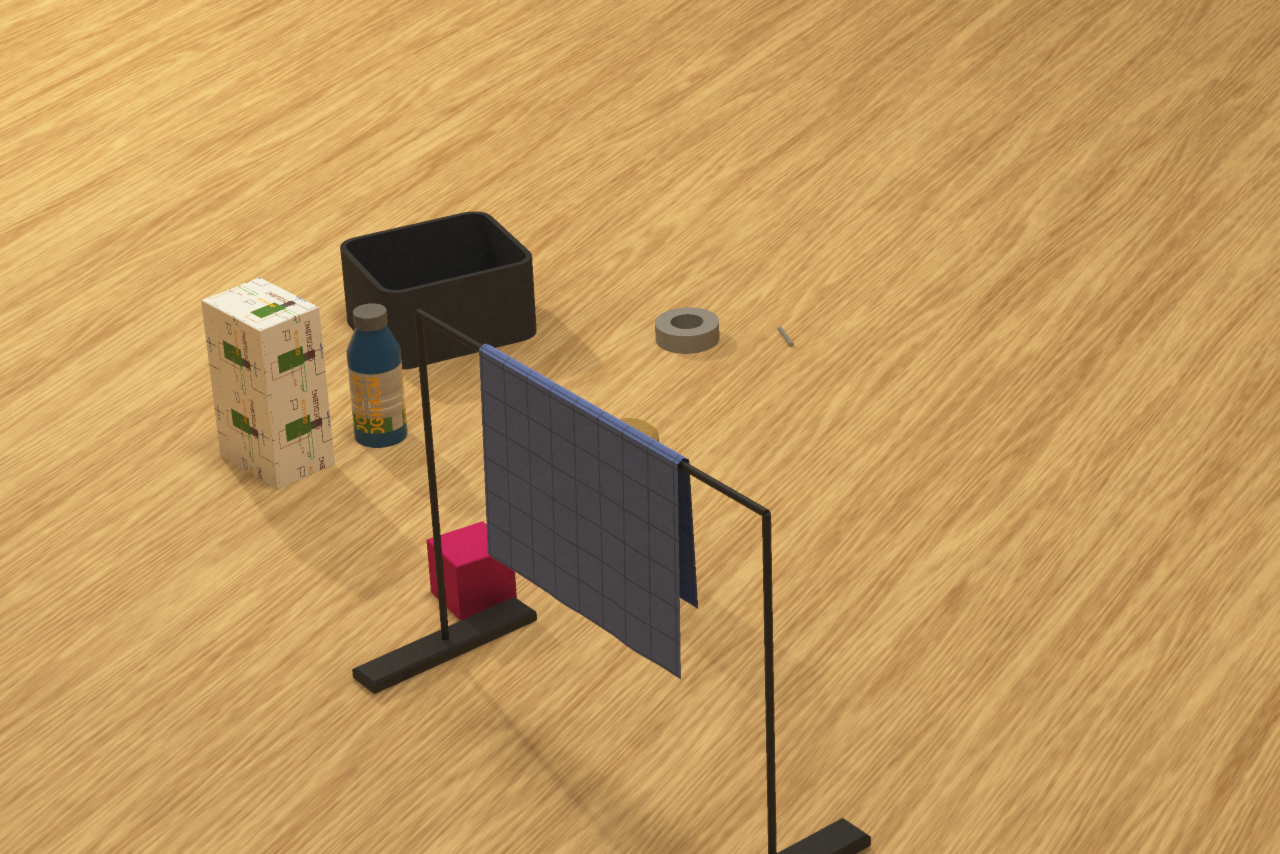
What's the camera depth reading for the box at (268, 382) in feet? The camera is 8.1 feet from the box at (268, 382).
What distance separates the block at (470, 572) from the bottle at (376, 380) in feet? Somewhere around 1.0 feet.
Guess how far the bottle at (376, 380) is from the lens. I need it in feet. 8.3 feet or so.
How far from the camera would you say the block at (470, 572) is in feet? Around 7.5 feet.
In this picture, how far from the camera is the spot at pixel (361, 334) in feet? The camera is 8.3 feet from the spot at pixel (361, 334).
